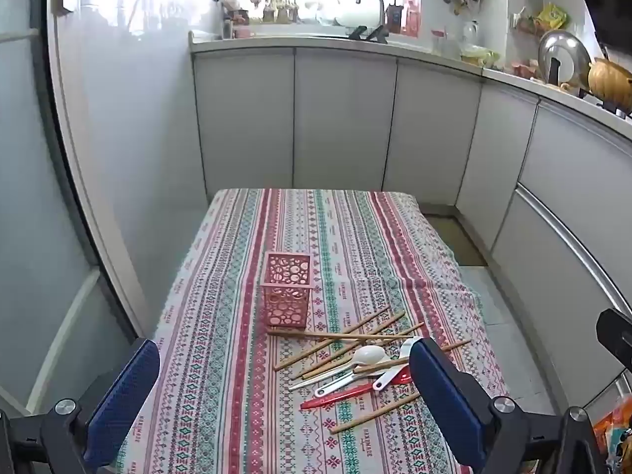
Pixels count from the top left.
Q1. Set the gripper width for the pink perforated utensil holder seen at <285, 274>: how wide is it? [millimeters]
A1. 71 millimeters

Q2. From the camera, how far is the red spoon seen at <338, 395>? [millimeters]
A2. 400 millimeters

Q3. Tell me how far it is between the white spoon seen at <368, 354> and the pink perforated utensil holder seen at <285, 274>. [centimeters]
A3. 19.1 centimeters

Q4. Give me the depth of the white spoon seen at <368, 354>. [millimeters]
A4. 439 millimeters

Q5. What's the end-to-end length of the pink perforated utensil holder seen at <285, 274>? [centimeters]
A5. 12.1 centimeters

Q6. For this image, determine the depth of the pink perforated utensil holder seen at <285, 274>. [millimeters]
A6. 515 millimeters

